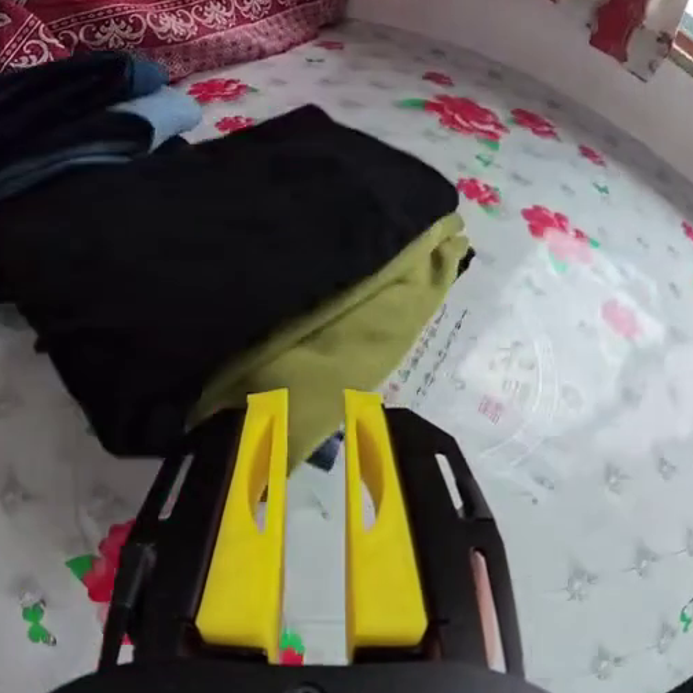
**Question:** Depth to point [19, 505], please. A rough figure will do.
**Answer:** 325 mm

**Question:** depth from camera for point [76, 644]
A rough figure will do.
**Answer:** 263 mm

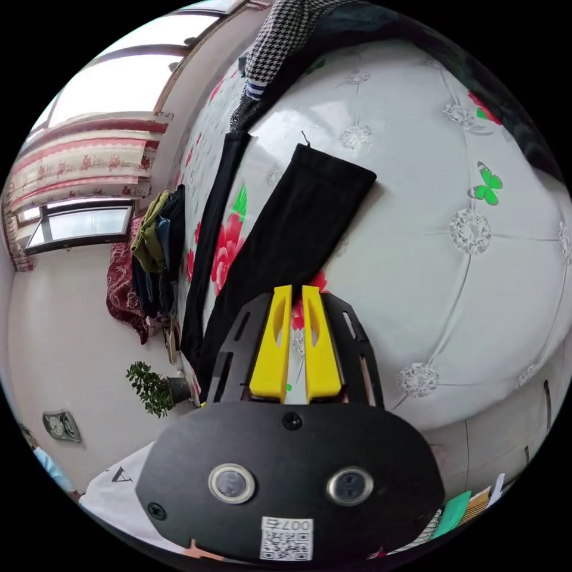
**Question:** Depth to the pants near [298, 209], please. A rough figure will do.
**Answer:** 183 mm

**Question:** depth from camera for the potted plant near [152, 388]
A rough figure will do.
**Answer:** 899 mm

